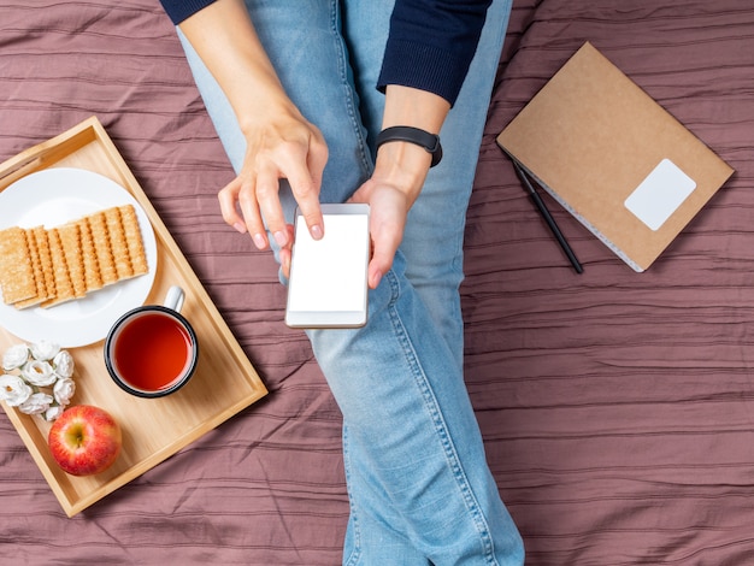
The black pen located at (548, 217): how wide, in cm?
0.9 centimetres
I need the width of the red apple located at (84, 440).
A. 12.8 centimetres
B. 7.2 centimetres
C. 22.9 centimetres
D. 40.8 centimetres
B. 7.2 centimetres
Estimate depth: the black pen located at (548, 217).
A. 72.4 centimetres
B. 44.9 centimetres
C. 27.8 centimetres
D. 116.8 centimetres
D. 116.8 centimetres
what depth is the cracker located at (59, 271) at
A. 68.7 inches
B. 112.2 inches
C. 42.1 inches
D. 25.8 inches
C. 42.1 inches
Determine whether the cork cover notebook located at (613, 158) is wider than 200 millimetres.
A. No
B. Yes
A. No
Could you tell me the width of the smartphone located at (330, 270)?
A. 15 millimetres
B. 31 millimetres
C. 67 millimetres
C. 67 millimetres
